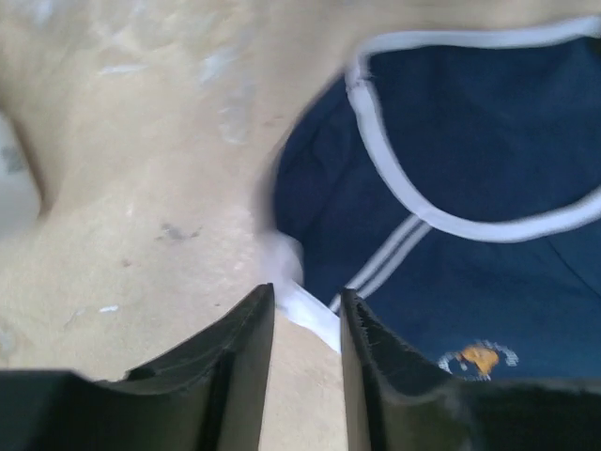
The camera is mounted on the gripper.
> Could you estimate how far the spot at pixel [326, 406] is from the camera?
It's roughly 22.1 cm from the lens.
> How far does the camera sit from the spot at pixel [93, 199]?
The spot at pixel [93, 199] sits about 19.5 cm away.
> Tell me how much more distant the spot at pixel [154, 338] is than the spot at pixel [197, 63].
Around 3.5 cm, I think.
> Could you work out the distance between the spot at pixel [93, 199] and the spot at pixel [326, 406]?
approx 15.9 cm
> Checking: how far is the spot at pixel [492, 28] from the spot at pixel [197, 63]?
They're about 12.9 cm apart.
> Is the spot at pixel [8, 21] nearer than 40 cm to the camera or not? True or false?
true
